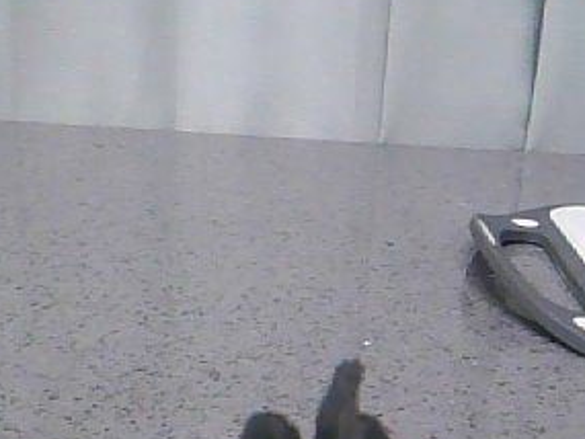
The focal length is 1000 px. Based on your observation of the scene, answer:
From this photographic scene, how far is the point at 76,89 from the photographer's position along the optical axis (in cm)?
77.4

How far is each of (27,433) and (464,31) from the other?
1.708 ft

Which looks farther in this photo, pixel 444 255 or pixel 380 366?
pixel 444 255

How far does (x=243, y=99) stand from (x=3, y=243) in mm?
302

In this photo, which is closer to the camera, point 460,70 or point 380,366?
point 380,366

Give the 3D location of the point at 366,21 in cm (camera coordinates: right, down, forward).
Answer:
(5.5, -14.7, 75.4)

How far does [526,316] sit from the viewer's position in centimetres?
44.8

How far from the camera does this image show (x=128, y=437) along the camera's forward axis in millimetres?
331

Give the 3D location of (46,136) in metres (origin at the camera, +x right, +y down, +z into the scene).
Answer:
(-0.179, -0.060, 0.743)

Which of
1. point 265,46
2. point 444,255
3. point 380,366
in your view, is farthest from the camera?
point 265,46

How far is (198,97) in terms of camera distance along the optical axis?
0.775 meters

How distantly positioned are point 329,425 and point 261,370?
0.270 meters

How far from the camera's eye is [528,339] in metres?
0.426

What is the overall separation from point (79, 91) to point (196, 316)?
15.32 inches

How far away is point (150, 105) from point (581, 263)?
0.388 meters

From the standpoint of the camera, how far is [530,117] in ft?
2.547

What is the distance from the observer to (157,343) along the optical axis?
1.328 ft

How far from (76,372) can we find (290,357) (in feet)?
0.270

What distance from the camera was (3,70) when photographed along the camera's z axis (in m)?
0.769

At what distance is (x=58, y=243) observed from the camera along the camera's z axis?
1.696 feet

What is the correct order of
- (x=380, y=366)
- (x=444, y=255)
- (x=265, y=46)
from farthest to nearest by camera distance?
(x=265, y=46), (x=444, y=255), (x=380, y=366)

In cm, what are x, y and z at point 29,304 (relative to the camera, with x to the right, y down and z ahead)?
(-11.3, 3.7, 43.8)

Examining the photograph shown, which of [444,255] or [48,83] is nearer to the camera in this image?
[444,255]
